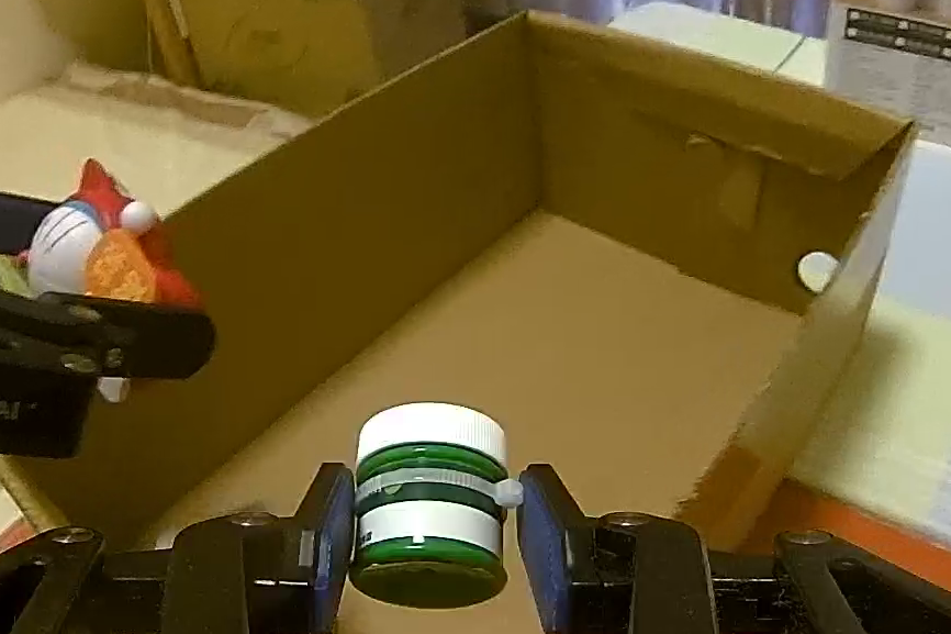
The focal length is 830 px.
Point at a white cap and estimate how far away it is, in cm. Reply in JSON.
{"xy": [432, 427], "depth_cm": 14.1}
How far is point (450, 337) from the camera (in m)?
0.42
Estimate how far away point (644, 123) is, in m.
0.40
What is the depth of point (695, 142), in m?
0.38
